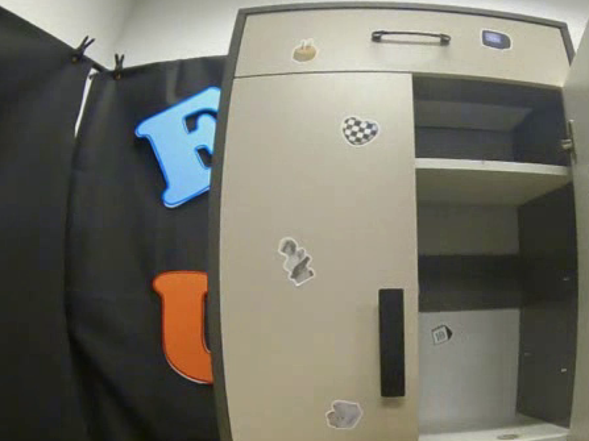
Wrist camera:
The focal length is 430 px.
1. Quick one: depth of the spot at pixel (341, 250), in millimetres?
512 millimetres
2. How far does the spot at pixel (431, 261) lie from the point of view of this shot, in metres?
0.764 metres
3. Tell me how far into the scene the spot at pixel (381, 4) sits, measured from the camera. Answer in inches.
23.2 inches
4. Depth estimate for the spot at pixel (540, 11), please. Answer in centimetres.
142.3 centimetres
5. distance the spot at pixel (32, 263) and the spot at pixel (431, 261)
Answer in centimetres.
88.3 centimetres
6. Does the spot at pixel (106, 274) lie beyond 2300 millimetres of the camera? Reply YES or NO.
NO
